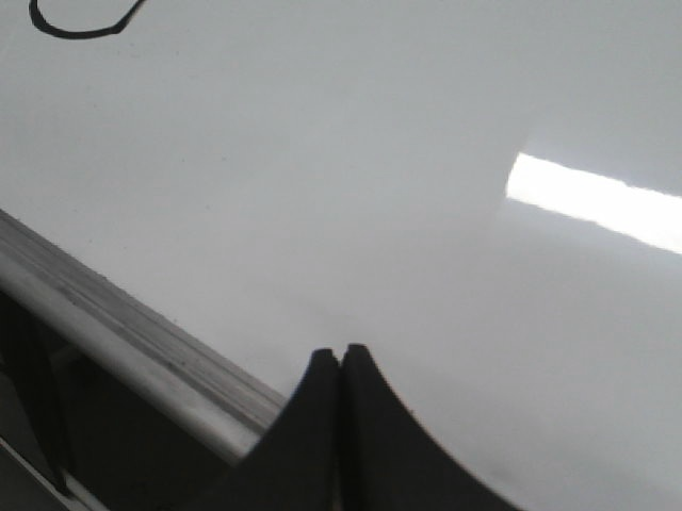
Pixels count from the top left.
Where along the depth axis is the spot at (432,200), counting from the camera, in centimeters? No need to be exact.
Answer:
18 cm
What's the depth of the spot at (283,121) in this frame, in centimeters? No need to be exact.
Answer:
21 cm
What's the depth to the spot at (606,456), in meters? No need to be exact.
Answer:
0.13 m
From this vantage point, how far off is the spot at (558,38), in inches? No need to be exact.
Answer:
8 in
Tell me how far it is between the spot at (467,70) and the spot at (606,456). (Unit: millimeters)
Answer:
135 mm
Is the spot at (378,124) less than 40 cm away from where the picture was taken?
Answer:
Yes
